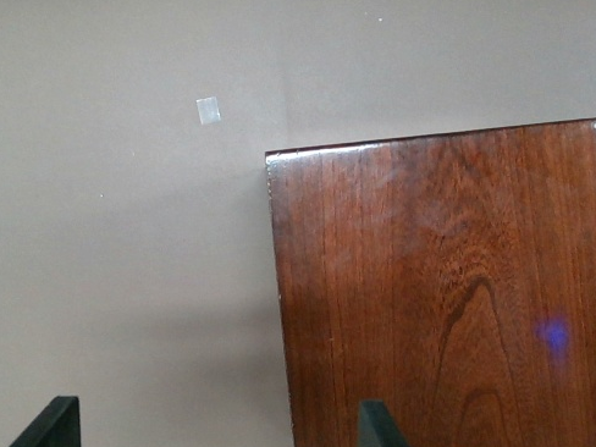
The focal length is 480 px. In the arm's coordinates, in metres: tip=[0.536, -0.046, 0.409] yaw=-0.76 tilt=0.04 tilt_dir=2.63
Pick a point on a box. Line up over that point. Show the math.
Box: at (441, 323)
Going straight down, the gripper lands at: (255, 248)
Gap right in the image ≈ 0.151 m
Gap up in the image ≈ -0.033 m
Image right, in the arm's axes = (cos(yaw), sin(yaw)) = (cos(-0.76), sin(-0.76)) = (0.725, -0.689)
Image up, in the arm's axes = (-sin(yaw), cos(yaw)) = (0.689, 0.725)
Move = gap right × image right + gap up × image up = 0.151 × (0.725, -0.689) + (-0.033) × (0.689, 0.725) = (0.087, -0.128) m
Goal = tip + move = (0.536, -0.046) + (0.087, -0.128) = (0.623, -0.174) m
Distance to move = √(0.087² + (-0.128)²) = 0.155 m
Lined up to begin with (within 0.02 m)? 0.155 ≥ 0.02, so no
